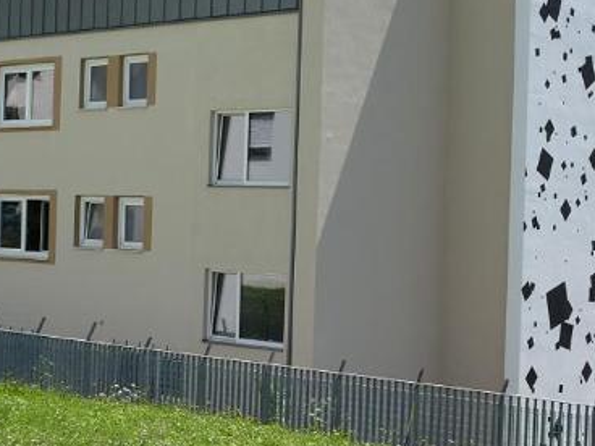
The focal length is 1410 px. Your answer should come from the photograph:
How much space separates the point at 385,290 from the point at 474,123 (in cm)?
388

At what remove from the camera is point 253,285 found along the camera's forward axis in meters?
26.3

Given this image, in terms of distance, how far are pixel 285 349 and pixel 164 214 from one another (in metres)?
4.13

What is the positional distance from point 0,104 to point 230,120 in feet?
23.5

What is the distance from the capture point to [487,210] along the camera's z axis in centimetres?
2731

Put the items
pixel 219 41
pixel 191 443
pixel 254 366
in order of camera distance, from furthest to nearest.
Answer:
pixel 219 41 → pixel 254 366 → pixel 191 443

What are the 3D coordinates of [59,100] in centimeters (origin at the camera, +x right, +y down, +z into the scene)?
(-504, -258, 2996)

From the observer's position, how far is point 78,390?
23.4m

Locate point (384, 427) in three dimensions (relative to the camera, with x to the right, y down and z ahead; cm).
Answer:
(125, 294, 2027)

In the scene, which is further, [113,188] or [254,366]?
[113,188]

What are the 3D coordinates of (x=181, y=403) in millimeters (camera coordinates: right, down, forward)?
(-1835, 2867, 22539)

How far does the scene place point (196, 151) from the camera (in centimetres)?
2715

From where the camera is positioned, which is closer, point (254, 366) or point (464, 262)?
point (254, 366)

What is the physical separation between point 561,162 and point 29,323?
1171 cm

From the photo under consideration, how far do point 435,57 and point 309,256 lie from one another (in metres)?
5.27

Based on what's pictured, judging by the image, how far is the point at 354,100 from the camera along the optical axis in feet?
84.7

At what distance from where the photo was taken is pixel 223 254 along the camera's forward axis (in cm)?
2659

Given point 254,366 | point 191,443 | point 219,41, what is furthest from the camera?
point 219,41

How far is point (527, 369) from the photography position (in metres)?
27.0

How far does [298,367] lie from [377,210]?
415 cm

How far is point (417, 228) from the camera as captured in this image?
2710cm

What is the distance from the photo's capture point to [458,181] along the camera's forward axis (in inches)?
1092

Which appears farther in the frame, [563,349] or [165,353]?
[563,349]
